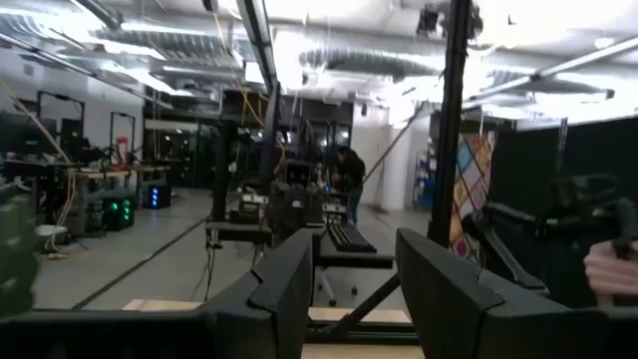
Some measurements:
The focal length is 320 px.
<question>In this image, is the surface at x=361, y=246 over 2.9 ft away from the camera? Write 1 for yes and 0 for no.</question>
<answer>1</answer>
<question>In this image, is the surface at x=518, y=44 over 7 ft away from the camera? Write 1 for yes and 0 for no.</question>
<answer>1</answer>
<question>In this image, is the surface at x=360, y=63 over 30 ft away from the camera? Write 1 for yes and 0 for no.</question>
<answer>0</answer>
<question>In this image, is the surface at x=98, y=129 over 10 ft away from the camera? Write 1 for yes and 0 for no.</question>
<answer>1</answer>
<question>In this image, is the surface at x=297, y=245 over 0.13 ft away from the camera? Write 1 for yes and 0 for no.</question>
<answer>1</answer>
<question>In this image, is the surface at x=404, y=192 over 8 ft away from the camera? Write 1 for yes and 0 for no.</question>
<answer>1</answer>
<question>Find the distance between the surface at x=554, y=18 and the surface at x=404, y=192. Tell me briefly.</question>
<answer>Looks like 11.8 ft.</answer>
<question>How far is the surface at x=360, y=63 to the surface at x=297, y=245? Tell me briefly.</question>
<answer>About 16.3 ft, straight-line.</answer>
